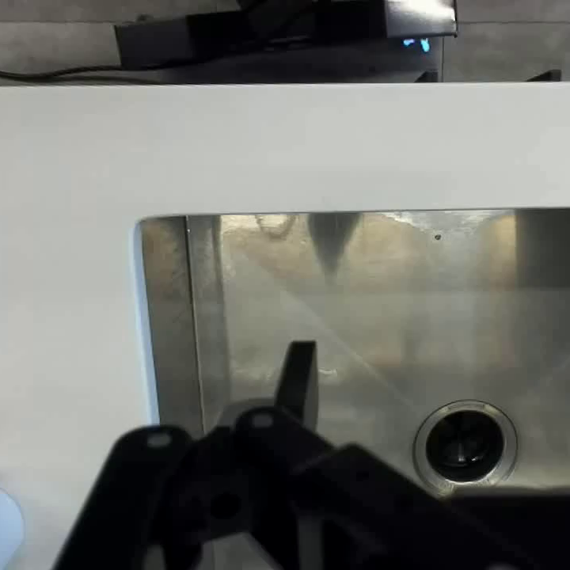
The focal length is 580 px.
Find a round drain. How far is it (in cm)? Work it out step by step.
Location: (466, 440)
Opposite edges: (414, 454), (515, 435)
Size in pixels = √((515 − 414)² + (454 − 435)²) = 103 px
Actual size ≈ 11.5 cm
Distance = focal length × actual size / size in pixels = 580 × 11.5 / 103 = 64.8 cm
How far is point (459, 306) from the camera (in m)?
0.599
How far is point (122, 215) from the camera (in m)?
0.393
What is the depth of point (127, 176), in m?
0.387
